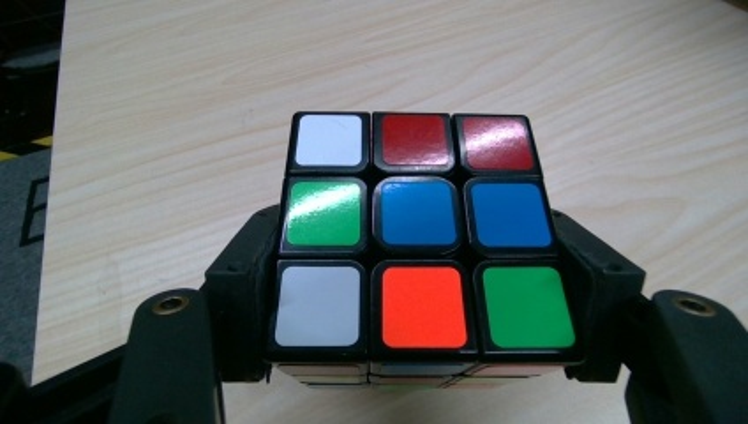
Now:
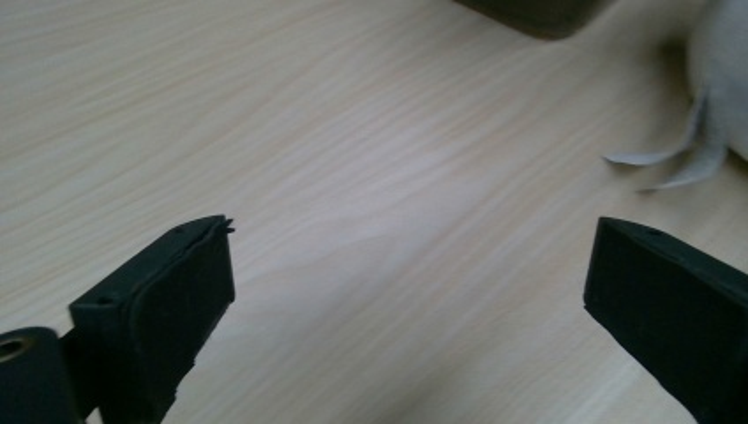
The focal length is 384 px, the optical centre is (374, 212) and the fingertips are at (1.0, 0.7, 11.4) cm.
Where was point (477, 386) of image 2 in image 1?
out of view
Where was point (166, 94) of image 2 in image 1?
[443, 44]
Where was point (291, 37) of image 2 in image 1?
[552, 13]
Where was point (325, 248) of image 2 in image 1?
[617, 197]
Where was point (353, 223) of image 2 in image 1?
[641, 182]
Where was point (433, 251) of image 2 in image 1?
[727, 221]
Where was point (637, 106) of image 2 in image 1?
out of view
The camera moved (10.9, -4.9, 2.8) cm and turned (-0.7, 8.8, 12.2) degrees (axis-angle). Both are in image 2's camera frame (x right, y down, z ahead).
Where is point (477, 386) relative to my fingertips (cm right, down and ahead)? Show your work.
Match in image 1: out of view, so can't triangulate
Depth ~ 14.7 cm
Right of the camera = (x - centre x) * depth / focal length = (477 - 374) * 14.7 / 384 = 3.9 cm
Down from the camera = (y - centre y) * depth / focal length = (386 - 212) * 14.7 / 384 = 6.7 cm
From the fingertips = (right, down, depth) - fingertips = (3.9, 6.7, 14.7) - (1.0, 0.7, 11.4) = (2.9, 6.0, 3.3) cm
If I closed now, would that point be between the fingertips? no
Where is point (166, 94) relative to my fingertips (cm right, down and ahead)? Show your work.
Match in image 1: (443, 44)
Lens distortion: small
Without the rotation = (443, 44) rotated by (0.7, -8.8, -12.2) degrees = (347, 35)
Shift in x = 347 - 166 = 181 px
Pixels from centre = 347 - 374 = -27 px
Depth = (focal length * move right - pixels from centre * move ahead) / shift = (384 * 10.9 - (-27) * 2.8) / 181 = (4185.6 - (-75.6)) / 181 = 4261.2 / 181 = 23.5 cm
Right of the camera = (x - centre x) * depth / focal length = (166 - 374) * 23.5 / 384 = -12.7 cm
Down from the camera = (y - centre y) * depth / focal length = (94 - 212) * 23.5 / 384 = -7.2 cm
From the fingertips = (right, down, depth) - fingertips = (-12.7, -7.2, 23.5) - (1.0, 0.7, 11.4) = (-13.7, -7.9, 12.1) cm
If I closed now, would that point be between the fingertips? no
